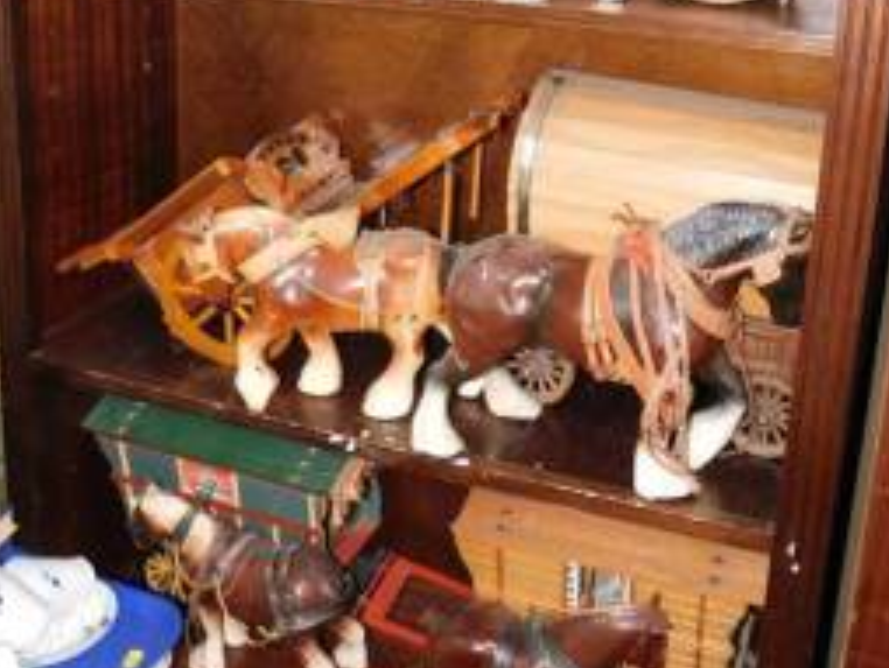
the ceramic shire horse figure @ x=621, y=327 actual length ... 1.1 feet
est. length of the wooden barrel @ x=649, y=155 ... 0.9 feet
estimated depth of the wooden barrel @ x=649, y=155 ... 4.7 feet
